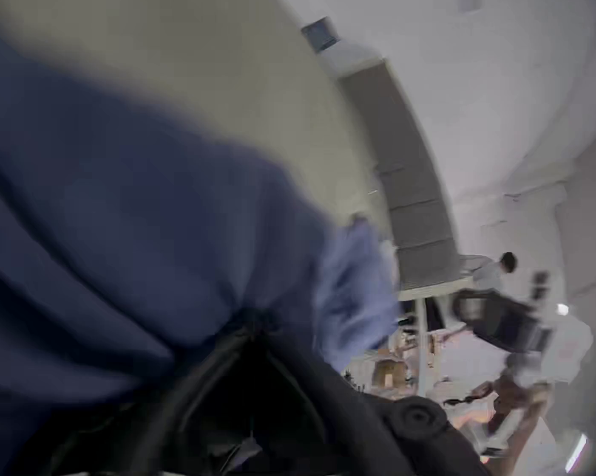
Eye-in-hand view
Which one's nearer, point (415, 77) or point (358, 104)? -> point (358, 104)
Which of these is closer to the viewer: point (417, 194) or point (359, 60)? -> point (417, 194)
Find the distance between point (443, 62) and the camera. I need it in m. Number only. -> 1.099
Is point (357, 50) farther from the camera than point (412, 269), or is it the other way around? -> point (357, 50)
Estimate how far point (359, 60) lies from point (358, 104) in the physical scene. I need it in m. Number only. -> 0.367
